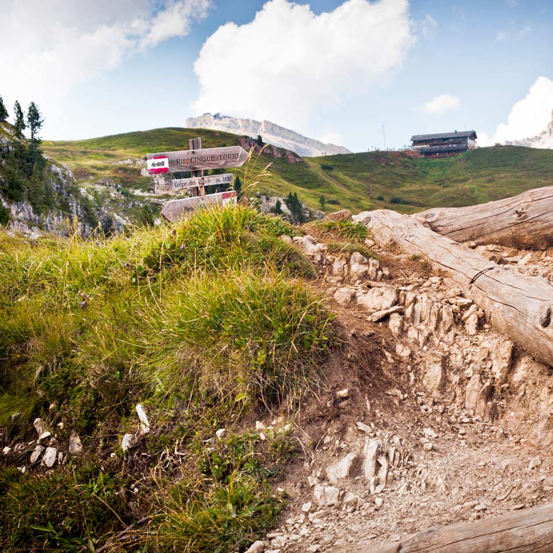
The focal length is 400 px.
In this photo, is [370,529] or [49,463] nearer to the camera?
[370,529]

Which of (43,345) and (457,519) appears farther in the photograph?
(43,345)

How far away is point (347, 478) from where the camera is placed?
12.2 feet

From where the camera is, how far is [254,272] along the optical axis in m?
5.77

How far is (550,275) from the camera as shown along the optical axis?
7023 millimetres

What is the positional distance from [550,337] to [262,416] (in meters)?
3.44

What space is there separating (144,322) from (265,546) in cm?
317

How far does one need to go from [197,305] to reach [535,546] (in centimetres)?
371

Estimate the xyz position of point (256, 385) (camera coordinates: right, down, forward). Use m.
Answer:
(-0.22, 1.18, 4.34)

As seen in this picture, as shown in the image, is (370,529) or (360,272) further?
(360,272)

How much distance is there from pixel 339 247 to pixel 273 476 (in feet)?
15.8

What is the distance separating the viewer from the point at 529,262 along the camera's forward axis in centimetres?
821

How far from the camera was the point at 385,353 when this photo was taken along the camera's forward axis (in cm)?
512

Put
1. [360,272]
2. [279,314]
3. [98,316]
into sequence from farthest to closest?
[360,272]
[98,316]
[279,314]

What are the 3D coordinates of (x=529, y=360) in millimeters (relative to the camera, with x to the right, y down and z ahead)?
(3125, 1037, 4961)

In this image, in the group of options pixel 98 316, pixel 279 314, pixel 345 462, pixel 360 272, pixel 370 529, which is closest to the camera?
pixel 370 529

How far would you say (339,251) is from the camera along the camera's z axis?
25.2 feet

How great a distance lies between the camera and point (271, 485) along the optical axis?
3.64 metres

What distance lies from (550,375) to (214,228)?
5.06 metres

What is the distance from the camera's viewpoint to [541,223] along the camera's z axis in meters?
8.80

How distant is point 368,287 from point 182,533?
4.48 metres

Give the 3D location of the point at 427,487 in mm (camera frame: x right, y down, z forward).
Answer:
(1362, 1909, 3625)

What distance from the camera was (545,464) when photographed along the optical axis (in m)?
3.86
